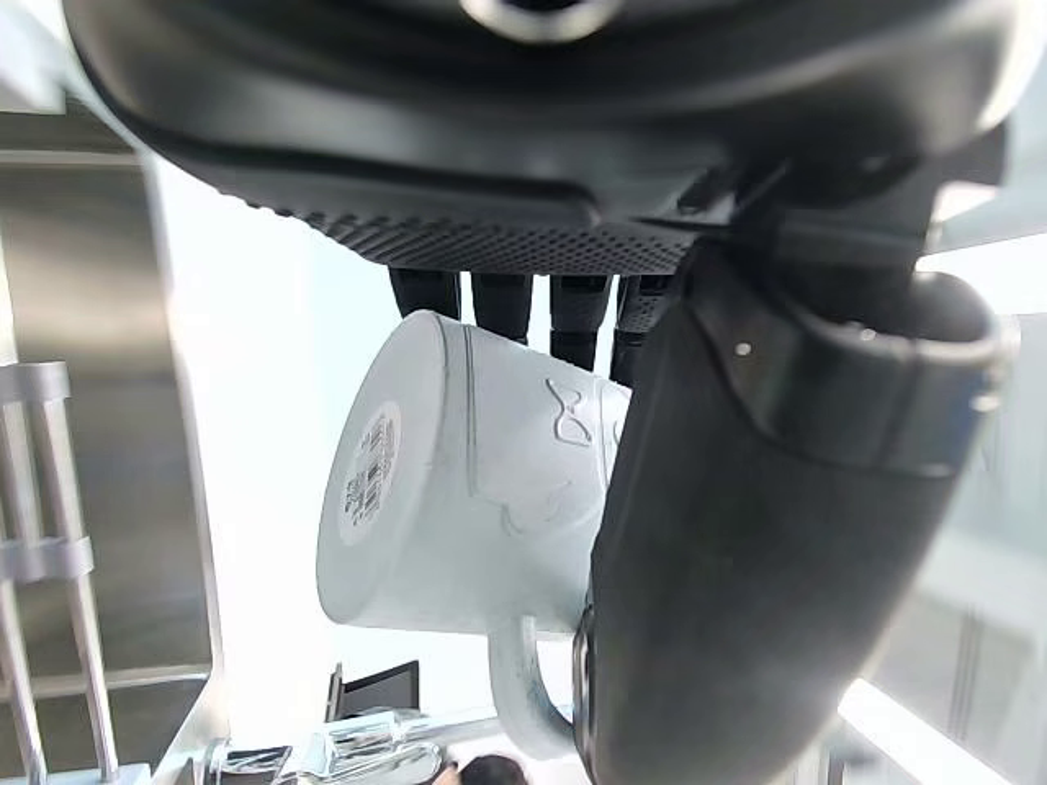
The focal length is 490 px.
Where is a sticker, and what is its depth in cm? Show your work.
Location: (368, 478)
Edges: (353, 543), (386, 403)
Span in the image = √((386 − 353)² + (543 − 403)²) = 144 px
True span ≈ 2.9 cm
Depth = focal length × true span ÷ span in the image = 490 × 2.9 ÷ 144 = 9.9 cm
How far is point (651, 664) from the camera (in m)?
0.061
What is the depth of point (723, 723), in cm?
6.1
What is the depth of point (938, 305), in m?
0.045
